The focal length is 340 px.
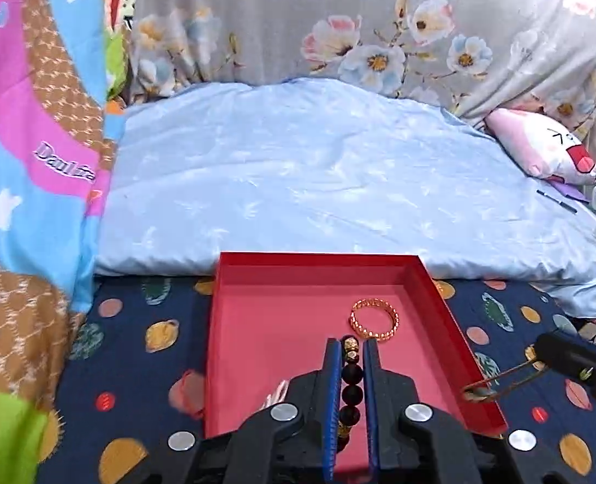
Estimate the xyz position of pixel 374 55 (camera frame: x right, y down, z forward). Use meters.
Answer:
(0.227, -0.612, 0.957)

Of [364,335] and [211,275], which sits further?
[211,275]

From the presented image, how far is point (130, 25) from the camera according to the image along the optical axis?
0.680 m

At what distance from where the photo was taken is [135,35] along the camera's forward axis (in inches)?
29.18

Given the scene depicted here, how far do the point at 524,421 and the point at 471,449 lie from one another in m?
0.313

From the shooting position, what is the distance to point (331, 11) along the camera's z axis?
0.846 m

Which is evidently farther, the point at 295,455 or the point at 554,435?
the point at 554,435

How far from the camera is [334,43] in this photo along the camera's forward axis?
92.8 cm

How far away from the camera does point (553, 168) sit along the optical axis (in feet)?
2.650

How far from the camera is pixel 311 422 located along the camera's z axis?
7.7 centimetres

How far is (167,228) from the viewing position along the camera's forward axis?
0.408m

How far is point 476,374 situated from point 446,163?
62.4cm

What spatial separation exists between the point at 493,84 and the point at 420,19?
0.360 meters

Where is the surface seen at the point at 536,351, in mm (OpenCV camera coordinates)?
(126, 58, 140)

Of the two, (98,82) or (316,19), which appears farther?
(316,19)

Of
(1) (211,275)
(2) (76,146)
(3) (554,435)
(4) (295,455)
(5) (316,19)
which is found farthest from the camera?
(5) (316,19)

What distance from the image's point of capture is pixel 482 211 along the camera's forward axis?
566 mm

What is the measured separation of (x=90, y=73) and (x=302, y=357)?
629 mm

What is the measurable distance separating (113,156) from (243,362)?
44.8 cm

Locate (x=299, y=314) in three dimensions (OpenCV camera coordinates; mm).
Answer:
(1, 80, 367)

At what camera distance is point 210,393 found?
23.5cm

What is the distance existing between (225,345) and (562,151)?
3.609ft

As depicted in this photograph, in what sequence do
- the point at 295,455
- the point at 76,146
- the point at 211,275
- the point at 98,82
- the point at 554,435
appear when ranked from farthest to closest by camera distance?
the point at 98,82, the point at 76,146, the point at 211,275, the point at 554,435, the point at 295,455
